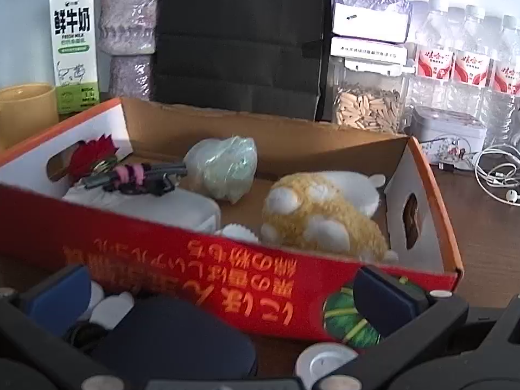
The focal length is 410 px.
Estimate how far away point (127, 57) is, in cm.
64.0
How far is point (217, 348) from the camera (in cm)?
17.7
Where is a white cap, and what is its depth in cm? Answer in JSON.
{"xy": [323, 362], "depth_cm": 20.5}
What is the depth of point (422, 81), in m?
0.55
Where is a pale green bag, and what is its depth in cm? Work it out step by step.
Location: (223, 164)
Edge pixels: (183, 161), (255, 173)
Size in the image = sqrt((255 - 183)^2 + (173 - 161)^2) = 73 px
Real size ≈ 6.6 cm
Depth = focal length * real size / size in the image = 410 * 6.6 / 73 = 37.1 cm
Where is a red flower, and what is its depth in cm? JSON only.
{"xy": [93, 156], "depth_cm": 35.3}
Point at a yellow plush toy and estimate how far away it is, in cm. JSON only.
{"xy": [315, 213], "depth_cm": 28.0}
